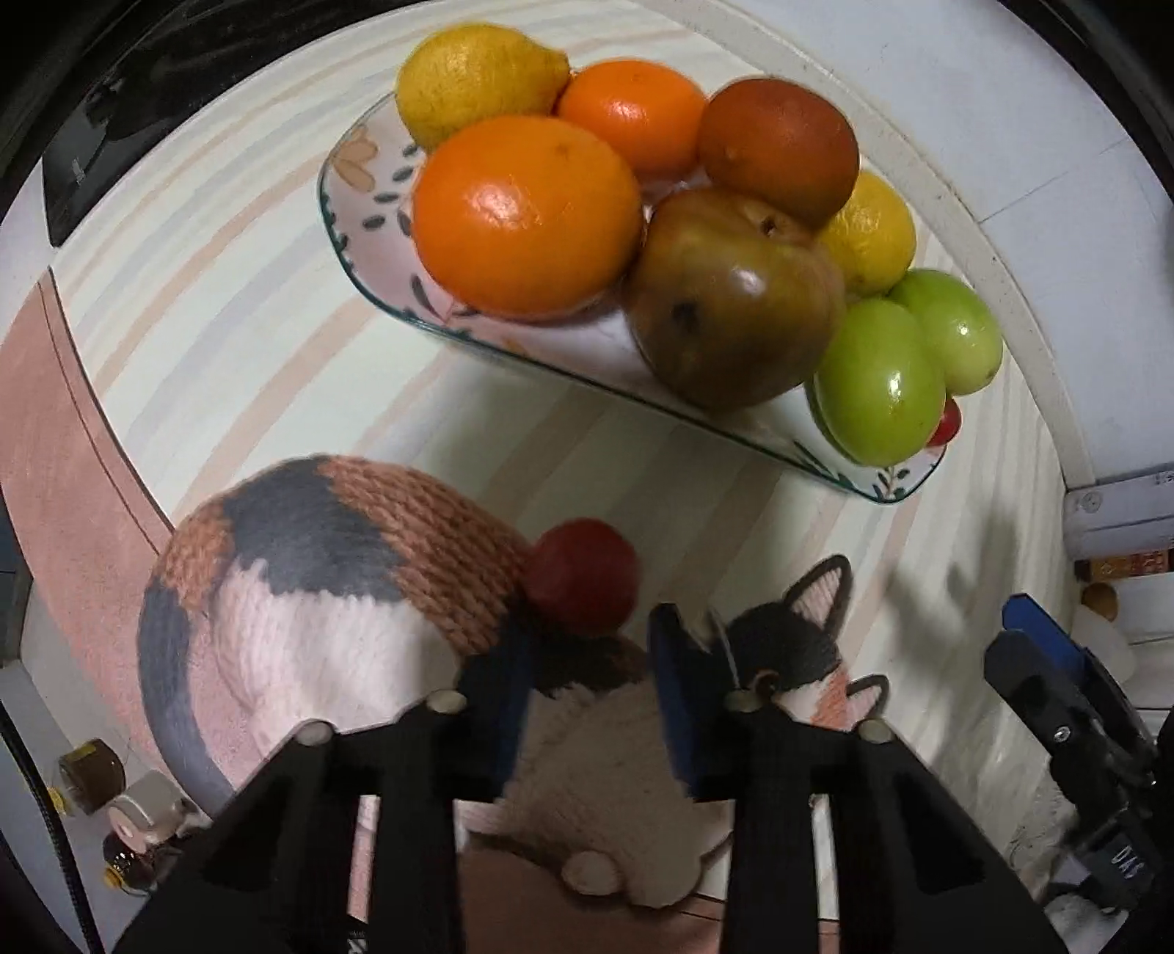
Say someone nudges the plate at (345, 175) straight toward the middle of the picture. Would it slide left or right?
right
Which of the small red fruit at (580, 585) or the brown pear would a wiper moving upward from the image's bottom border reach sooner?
the small red fruit
